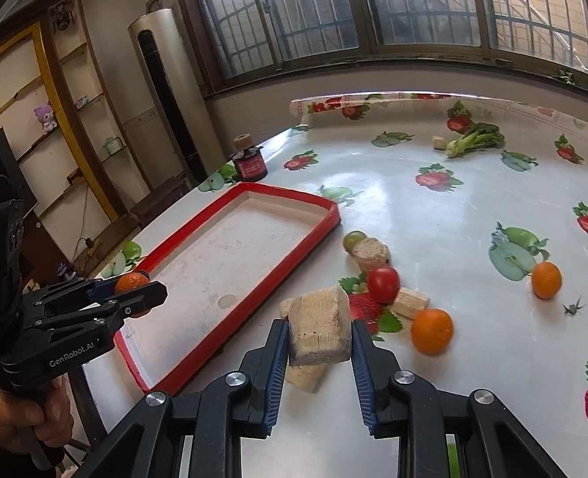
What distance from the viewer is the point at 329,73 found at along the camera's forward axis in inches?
51.47

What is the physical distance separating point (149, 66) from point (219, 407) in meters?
2.150

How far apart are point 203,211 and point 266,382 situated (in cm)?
37.8

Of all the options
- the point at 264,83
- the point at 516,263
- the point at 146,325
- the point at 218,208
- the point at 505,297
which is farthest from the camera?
the point at 264,83

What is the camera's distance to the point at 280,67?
1561 millimetres

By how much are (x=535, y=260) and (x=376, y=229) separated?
0.198 metres

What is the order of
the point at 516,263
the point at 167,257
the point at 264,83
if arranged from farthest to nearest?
the point at 264,83 > the point at 167,257 > the point at 516,263

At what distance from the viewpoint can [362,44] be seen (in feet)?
3.867

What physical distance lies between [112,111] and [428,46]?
205.5 centimetres

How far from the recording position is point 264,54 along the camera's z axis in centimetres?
168.6

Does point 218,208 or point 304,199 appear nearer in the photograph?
point 304,199

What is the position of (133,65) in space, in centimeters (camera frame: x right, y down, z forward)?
(-132.0, -141.1, 156.1)

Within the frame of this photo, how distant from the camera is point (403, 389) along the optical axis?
0.207 feet

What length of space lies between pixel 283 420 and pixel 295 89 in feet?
5.617

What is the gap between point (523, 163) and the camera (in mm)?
341

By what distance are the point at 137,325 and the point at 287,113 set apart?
1.680m

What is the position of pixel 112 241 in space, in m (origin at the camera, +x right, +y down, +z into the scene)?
(-1.298, -0.004, 1.610)

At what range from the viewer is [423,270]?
0.247m

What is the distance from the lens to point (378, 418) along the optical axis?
58mm

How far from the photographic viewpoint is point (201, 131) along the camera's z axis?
1.901 meters

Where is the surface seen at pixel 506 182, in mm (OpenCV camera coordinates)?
(321, -93, 313)

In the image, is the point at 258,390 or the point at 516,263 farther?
the point at 516,263

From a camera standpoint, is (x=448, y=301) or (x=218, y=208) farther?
(x=218, y=208)
